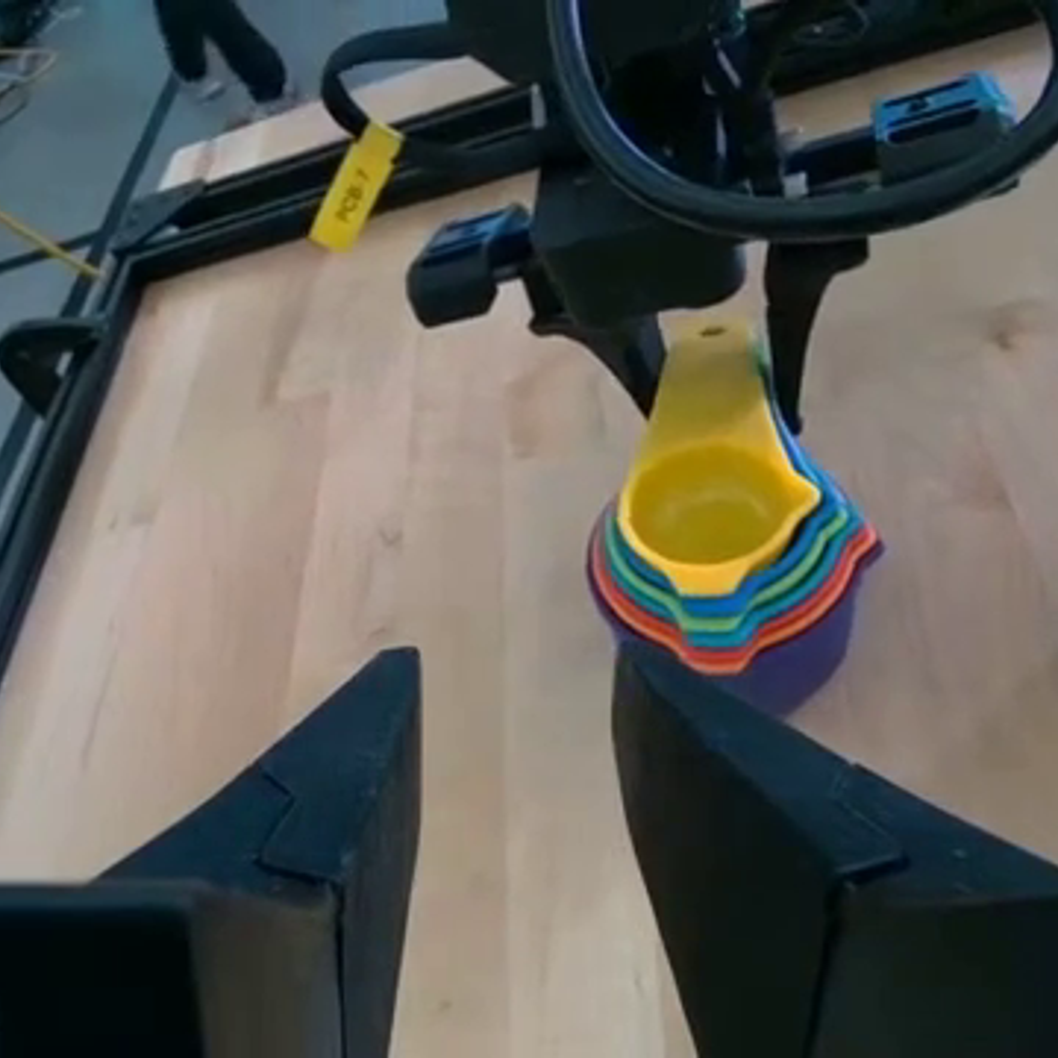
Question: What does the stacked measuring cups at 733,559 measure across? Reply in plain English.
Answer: Looks like 74 millimetres.

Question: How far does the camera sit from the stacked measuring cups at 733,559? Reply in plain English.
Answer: Around 276 millimetres.

